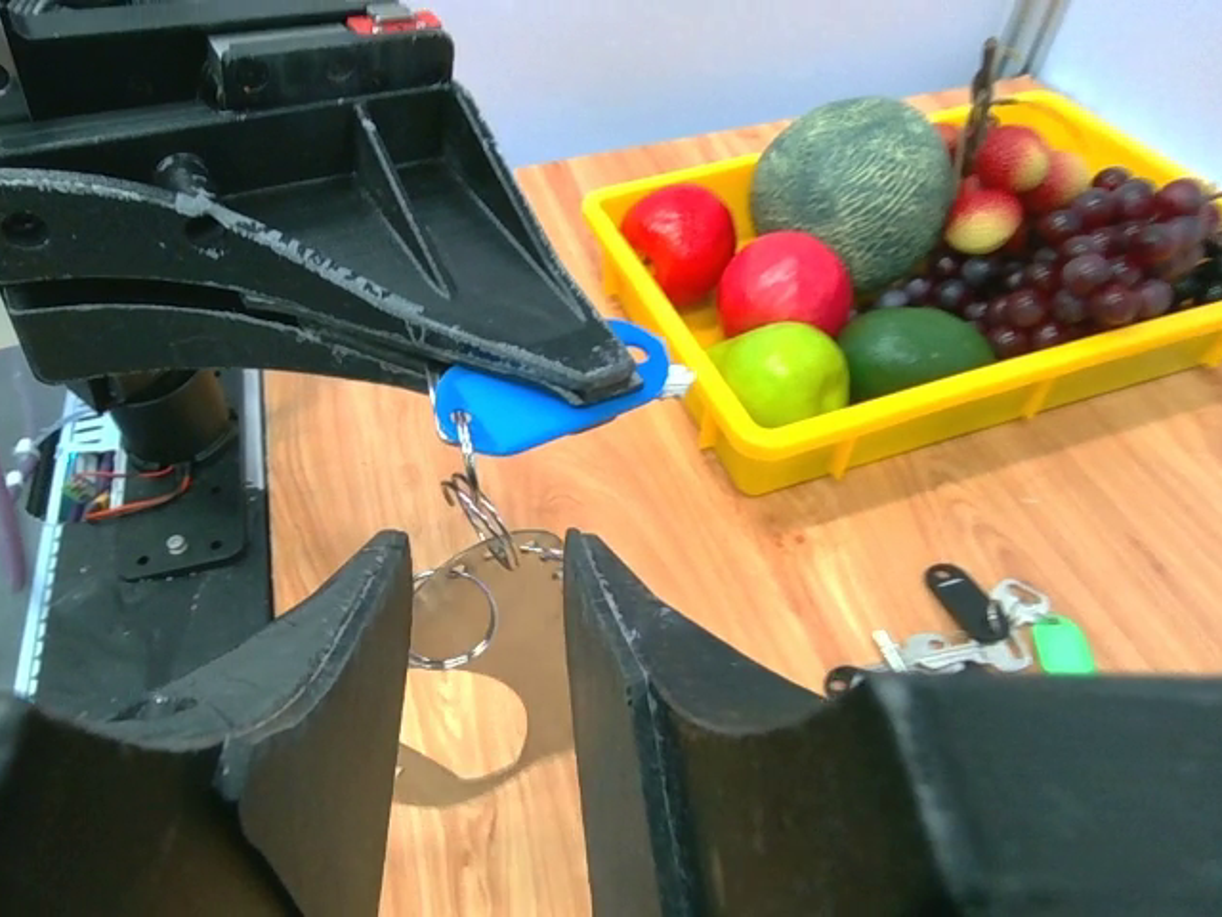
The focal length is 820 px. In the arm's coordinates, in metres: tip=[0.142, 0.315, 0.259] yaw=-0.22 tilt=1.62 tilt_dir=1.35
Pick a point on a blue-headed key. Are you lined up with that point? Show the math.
Blue-headed key: at (518, 419)
Where the gripper would land, going straight down: (512, 911)
Offset right in the picture ≈ 0.012 m
Offset up in the picture ≈ 0.016 m
Picture right, in the arm's axes = (cos(yaw), sin(yaw)) = (cos(-0.22), sin(-0.22)) = (0.976, -0.218)
Picture up, in the arm's axes = (-sin(yaw), cos(yaw)) = (0.218, 0.976)
Move = offset right * picture right + offset up * picture up = 0.012 * (0.976, -0.218) + 0.016 * (0.218, 0.976) = (0.015, 0.013) m
Target = tip + move = (0.142, 0.315) + (0.015, 0.013) = (0.157, 0.328) m
Distance to move = sqrt(0.015^2 + 0.013^2) = 0.01985 m
Lined up (within 0.02 m)? 0.01985 < 0.02, so yes
